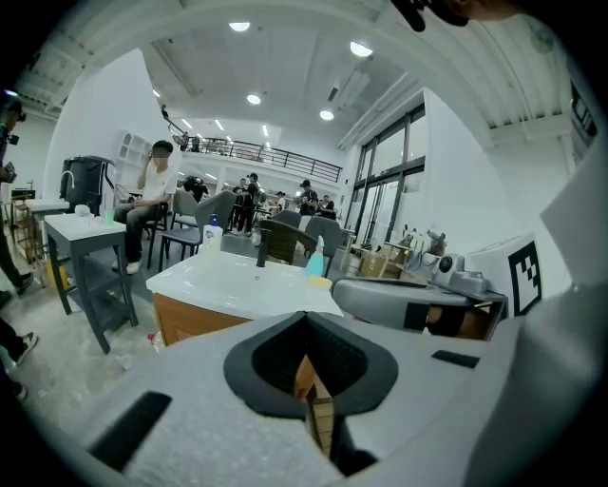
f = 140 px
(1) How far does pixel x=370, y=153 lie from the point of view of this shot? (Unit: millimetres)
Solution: approx. 4463 millimetres
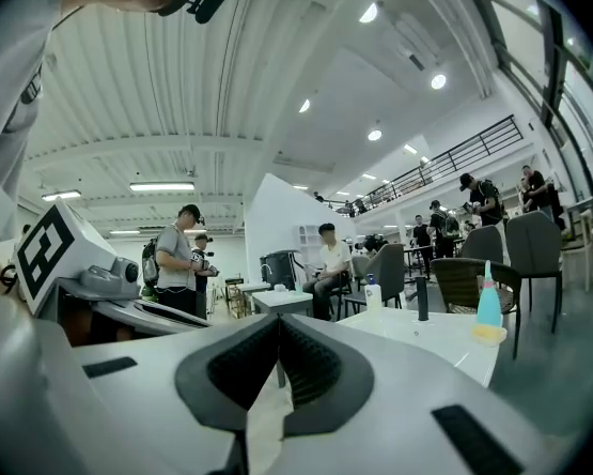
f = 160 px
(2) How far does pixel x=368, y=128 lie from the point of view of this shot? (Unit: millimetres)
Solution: approx. 5051 millimetres
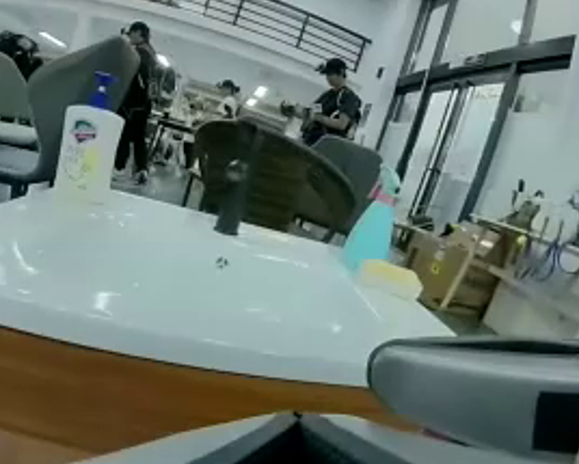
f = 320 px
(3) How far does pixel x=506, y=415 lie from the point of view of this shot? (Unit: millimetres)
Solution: approx. 78 millimetres
